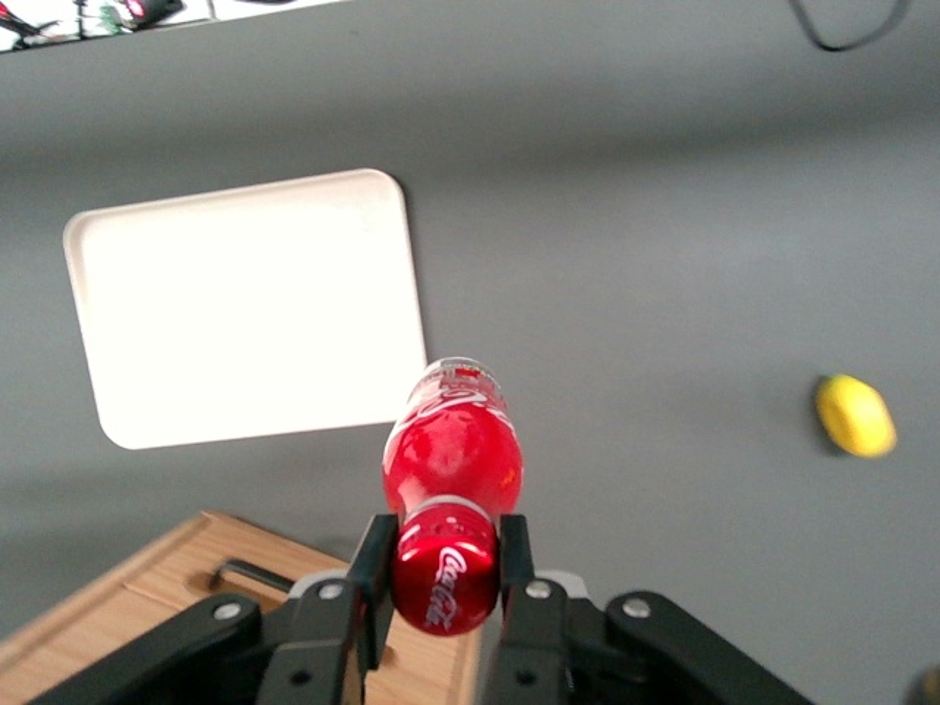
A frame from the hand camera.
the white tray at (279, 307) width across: 10.4 in
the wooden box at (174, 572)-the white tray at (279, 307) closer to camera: The wooden box
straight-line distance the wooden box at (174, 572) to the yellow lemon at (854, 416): 26.0 in
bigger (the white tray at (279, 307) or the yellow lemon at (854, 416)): The white tray
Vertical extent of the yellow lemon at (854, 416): 2.0 in
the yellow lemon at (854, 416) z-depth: 21.5 in
